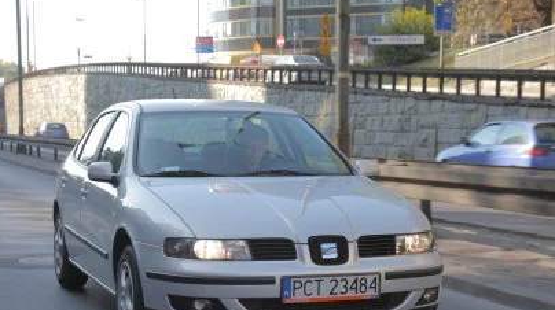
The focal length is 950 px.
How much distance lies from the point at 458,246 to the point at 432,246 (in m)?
4.66

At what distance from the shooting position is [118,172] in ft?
20.8

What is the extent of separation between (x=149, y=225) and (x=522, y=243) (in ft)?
19.3

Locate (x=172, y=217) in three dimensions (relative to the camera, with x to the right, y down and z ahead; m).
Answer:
(-0.59, 0.35, 5.29)

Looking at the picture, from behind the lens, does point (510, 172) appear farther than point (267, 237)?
Yes

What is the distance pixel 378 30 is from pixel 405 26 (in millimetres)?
6290

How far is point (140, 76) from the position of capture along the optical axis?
50476 mm

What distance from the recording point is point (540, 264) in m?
8.76

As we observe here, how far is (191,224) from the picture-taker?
5178mm

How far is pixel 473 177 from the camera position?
9.76 metres

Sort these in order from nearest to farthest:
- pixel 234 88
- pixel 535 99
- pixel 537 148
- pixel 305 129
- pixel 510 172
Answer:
pixel 305 129, pixel 510 172, pixel 537 148, pixel 535 99, pixel 234 88

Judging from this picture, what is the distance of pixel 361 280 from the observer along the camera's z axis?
16.9ft

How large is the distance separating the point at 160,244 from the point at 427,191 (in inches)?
227

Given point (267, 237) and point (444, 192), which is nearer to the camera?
point (267, 237)

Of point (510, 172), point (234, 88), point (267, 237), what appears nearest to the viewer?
point (267, 237)

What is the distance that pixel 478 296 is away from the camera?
7.69m

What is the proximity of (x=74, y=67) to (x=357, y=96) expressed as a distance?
3929 centimetres

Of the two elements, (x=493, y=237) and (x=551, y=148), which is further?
(x=551, y=148)

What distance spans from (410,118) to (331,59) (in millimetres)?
48315

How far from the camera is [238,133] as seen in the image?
6.53 metres

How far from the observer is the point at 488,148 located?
56.1 ft

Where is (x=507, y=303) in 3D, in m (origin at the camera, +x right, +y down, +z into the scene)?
(1.79, 1.16, 7.35)

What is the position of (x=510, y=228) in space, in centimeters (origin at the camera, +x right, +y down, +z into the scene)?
(305, 96, 1240)
